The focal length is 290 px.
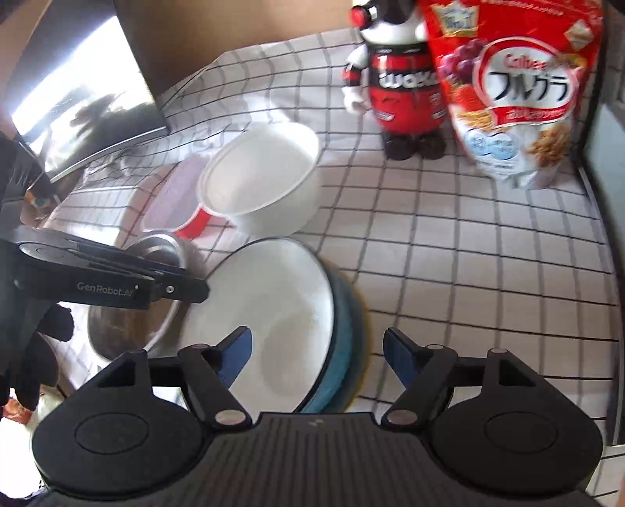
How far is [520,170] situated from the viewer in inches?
10.25

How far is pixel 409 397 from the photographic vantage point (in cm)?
6.2

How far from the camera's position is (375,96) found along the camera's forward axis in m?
0.292

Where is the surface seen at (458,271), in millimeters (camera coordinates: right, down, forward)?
(135, 10, 258)

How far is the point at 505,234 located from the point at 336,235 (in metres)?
0.188

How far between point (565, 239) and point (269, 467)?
0.349 meters

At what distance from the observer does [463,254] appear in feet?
0.872

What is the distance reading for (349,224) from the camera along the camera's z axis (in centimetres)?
32.4

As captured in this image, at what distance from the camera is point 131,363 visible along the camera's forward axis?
7.1 cm

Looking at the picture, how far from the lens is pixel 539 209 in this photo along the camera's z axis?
0.265 meters

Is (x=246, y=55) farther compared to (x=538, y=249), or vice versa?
(x=246, y=55)

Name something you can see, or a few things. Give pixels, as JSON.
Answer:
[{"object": "blue bowl", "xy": [345, 332]}]

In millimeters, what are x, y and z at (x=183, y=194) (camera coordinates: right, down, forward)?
(-223, -110, 439)

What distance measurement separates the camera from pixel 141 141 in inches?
18.05

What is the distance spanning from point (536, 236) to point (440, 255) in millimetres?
119

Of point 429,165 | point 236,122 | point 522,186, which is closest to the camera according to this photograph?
point 522,186

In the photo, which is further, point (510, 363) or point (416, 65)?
point (416, 65)

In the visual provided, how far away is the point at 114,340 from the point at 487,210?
1.534 feet
